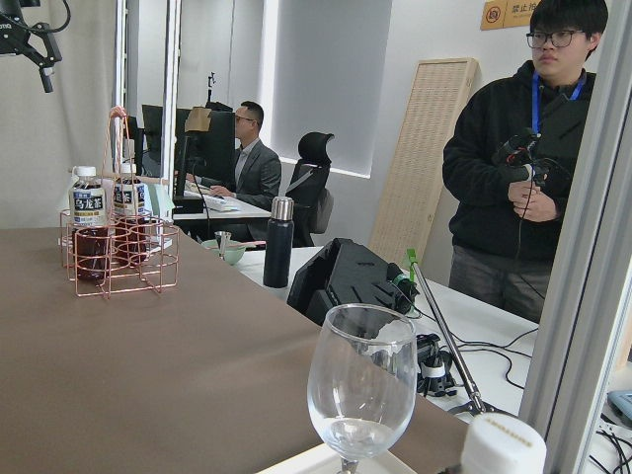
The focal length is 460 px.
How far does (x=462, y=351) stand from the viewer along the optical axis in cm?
99.0

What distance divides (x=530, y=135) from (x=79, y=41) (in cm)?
156.6

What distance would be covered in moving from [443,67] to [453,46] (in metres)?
0.148

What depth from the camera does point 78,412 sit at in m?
0.497

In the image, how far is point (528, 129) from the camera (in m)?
1.116

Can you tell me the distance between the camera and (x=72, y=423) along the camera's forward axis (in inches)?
18.88

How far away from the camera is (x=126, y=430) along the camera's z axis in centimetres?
47.9

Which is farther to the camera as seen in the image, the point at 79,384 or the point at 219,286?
the point at 219,286

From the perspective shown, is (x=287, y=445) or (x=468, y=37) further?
(x=468, y=37)

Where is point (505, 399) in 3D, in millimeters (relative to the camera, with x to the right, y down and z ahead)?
(336, 293, 815)

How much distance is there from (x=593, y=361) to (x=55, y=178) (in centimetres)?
184.0

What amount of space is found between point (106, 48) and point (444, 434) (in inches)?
70.26

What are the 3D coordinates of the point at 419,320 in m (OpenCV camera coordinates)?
(0.251, 0.209, 1.124)

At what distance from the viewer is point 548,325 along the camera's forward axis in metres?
0.435

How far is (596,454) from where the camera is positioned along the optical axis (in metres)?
0.681

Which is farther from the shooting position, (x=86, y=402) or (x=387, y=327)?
(x=86, y=402)

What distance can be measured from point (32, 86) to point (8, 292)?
1.168 meters

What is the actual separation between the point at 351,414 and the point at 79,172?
2.364 ft

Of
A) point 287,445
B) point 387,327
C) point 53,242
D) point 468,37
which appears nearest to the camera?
point 387,327

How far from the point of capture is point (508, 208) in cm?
130.1

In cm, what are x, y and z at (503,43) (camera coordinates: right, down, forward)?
(103.1, -106.4, 252.9)

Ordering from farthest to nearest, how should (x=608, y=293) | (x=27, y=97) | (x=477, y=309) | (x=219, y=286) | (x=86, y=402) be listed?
(x=27, y=97) > (x=477, y=309) > (x=219, y=286) > (x=86, y=402) > (x=608, y=293)

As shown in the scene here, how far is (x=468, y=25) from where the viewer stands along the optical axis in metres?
2.688
